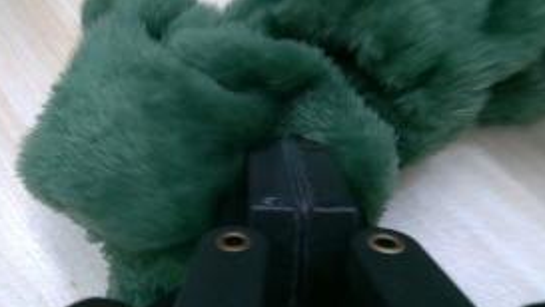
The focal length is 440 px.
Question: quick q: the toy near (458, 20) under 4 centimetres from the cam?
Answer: No.

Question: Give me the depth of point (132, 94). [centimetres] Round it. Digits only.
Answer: 8

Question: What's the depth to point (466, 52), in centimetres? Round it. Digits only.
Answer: 10

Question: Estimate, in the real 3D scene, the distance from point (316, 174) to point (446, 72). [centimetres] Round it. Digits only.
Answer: 5

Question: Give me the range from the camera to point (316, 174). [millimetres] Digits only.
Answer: 82

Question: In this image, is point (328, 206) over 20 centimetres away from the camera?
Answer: No.

